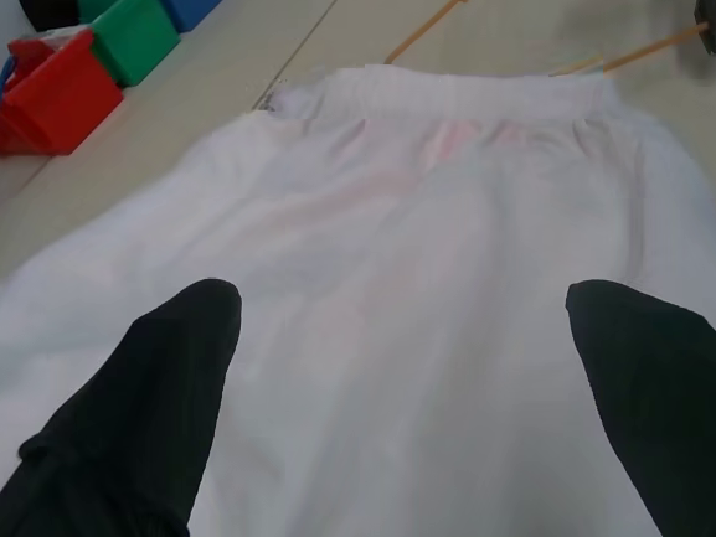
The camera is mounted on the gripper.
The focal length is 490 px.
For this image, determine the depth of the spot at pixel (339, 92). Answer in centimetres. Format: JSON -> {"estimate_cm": 34}
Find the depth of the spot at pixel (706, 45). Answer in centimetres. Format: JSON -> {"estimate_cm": 27}
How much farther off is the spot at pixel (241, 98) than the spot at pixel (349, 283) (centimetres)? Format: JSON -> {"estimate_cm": 22}
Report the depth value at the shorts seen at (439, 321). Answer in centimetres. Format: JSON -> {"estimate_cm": 22}
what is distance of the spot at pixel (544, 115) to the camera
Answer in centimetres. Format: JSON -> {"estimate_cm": 30}
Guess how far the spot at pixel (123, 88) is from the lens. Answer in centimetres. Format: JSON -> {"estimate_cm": 57}
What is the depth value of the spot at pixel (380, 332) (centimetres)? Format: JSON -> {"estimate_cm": 22}
